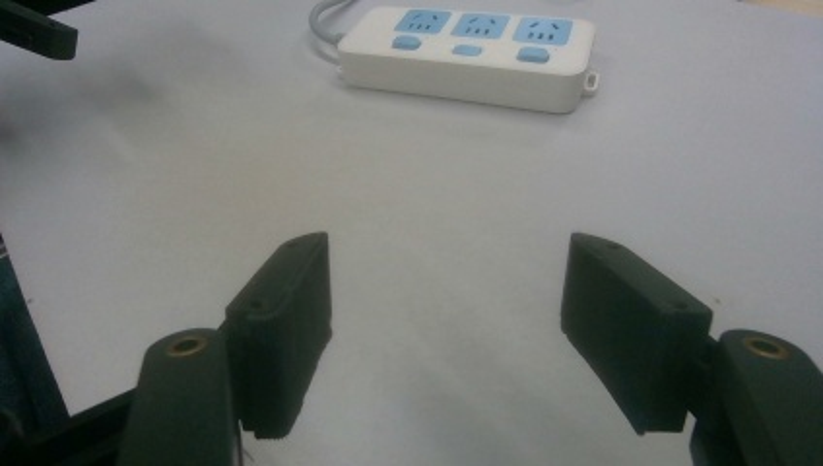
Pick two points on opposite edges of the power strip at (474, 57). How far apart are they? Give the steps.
Real span: about 16.3 cm
Edge pixels: (338, 47), (587, 67)
Span in pixels = sqrt((587 - 338)^2 + (67 - 47)^2) = 250 px
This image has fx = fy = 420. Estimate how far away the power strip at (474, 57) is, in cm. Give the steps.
Distance = focal length * real span / span in pixels = 420 * 16.3 / 250 = 27.4 cm
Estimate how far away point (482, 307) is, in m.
0.189
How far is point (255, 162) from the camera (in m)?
0.268
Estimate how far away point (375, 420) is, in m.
0.164
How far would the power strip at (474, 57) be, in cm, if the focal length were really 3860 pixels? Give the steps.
Distance = focal length * real span / span in pixels = 3860 * 16.3 / 250 = 251.7 cm
